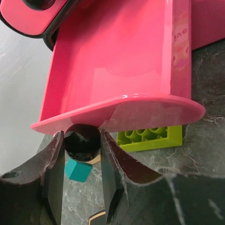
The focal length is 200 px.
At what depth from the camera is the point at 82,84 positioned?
0.221 m

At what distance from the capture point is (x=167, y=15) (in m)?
0.107

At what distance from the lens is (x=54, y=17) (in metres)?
0.198

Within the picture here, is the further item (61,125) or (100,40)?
(100,40)

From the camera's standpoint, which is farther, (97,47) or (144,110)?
(97,47)

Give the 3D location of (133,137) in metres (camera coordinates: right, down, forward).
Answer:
(0.020, 0.025, 0.204)

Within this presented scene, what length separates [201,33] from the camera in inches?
7.05

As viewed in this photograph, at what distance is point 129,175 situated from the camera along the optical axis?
74 millimetres

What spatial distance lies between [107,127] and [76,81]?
0.331ft

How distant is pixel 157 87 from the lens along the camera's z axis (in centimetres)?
13.6

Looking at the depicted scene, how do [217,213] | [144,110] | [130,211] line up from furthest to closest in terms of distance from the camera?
1. [144,110]
2. [130,211]
3. [217,213]

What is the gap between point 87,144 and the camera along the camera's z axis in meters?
0.140

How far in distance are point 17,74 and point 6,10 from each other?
1.003 ft

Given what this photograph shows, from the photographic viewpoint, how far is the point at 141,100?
0.103 metres

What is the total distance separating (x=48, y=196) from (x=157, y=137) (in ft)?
0.451

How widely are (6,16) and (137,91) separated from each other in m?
0.166

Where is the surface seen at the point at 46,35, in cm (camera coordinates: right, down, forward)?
(-7.7, -8.9, 22.7)
